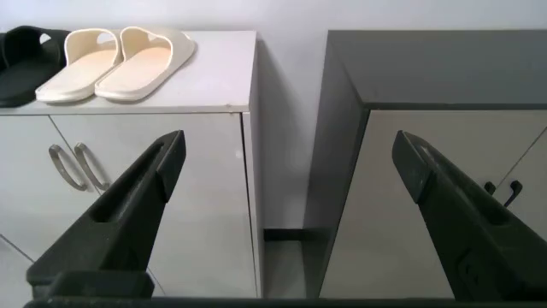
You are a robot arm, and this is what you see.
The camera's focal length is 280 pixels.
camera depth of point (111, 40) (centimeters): 49.4
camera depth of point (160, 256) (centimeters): 60.9
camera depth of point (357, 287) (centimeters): 73.4
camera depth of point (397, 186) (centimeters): 48.1
